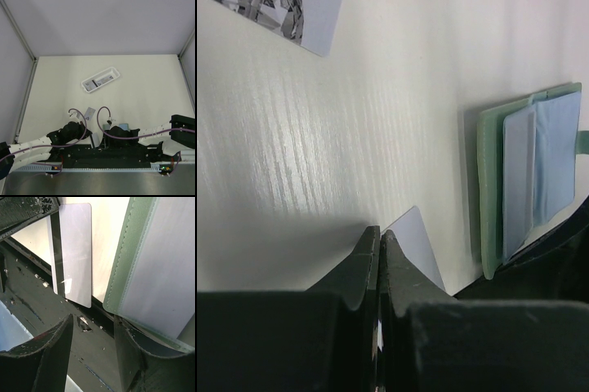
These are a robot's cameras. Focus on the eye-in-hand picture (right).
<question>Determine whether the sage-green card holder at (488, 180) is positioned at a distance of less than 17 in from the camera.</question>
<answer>Yes</answer>
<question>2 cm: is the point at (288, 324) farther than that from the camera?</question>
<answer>Yes</answer>
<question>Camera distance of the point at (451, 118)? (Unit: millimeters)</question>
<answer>176</answer>
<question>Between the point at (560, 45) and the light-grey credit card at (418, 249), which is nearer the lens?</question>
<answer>light-grey credit card at (418, 249)</answer>
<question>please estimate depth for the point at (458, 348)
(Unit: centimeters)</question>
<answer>3.1</answer>
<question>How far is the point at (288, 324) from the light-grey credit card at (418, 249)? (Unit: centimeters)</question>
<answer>14.7</answer>
